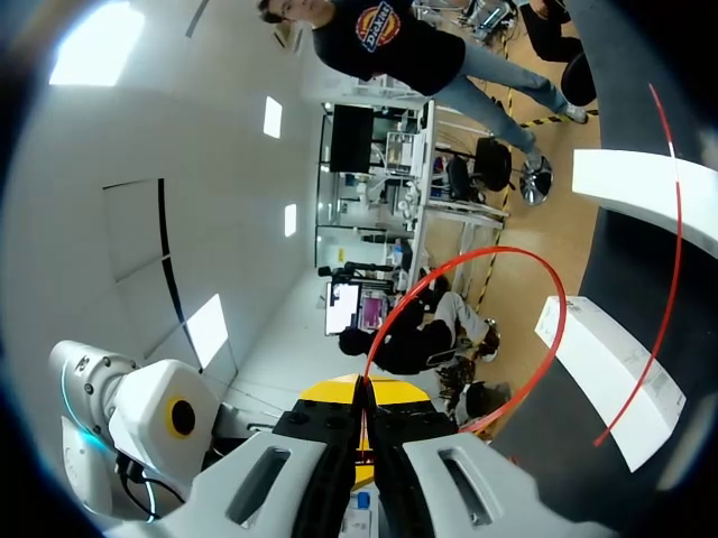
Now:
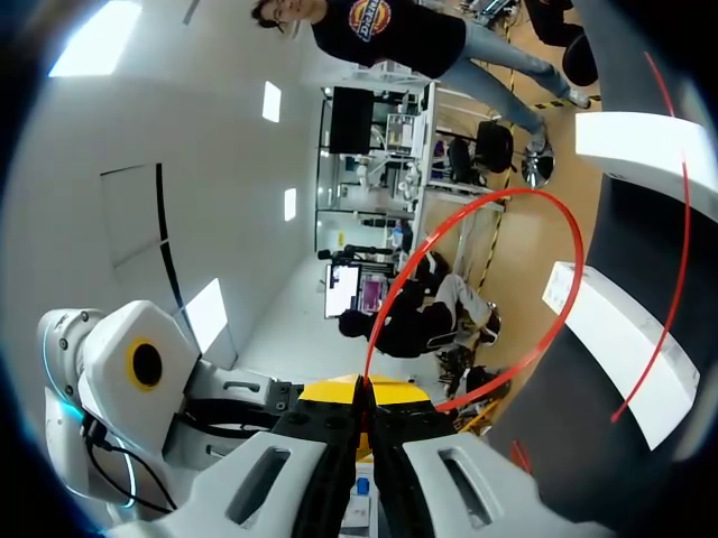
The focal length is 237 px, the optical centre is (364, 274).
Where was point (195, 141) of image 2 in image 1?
[197, 157]
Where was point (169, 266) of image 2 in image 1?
[171, 281]
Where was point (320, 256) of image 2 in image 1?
[320, 272]
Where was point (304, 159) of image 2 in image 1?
[304, 175]
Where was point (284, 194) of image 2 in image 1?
[284, 210]
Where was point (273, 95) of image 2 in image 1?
[274, 111]
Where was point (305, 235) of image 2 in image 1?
[305, 251]
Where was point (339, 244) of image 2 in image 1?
[339, 260]
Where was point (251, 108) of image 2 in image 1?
[253, 123]
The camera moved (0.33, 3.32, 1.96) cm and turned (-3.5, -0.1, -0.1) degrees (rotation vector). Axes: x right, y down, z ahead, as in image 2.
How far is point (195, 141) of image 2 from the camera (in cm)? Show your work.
In image 1: (197, 157)
Lens distortion: too large to triangulate
Estimated depth ~ 144.6 cm
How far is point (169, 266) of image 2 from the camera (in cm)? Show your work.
In image 1: (171, 281)
Lens distortion: too large to triangulate
Estimated depth ~ 141.9 cm
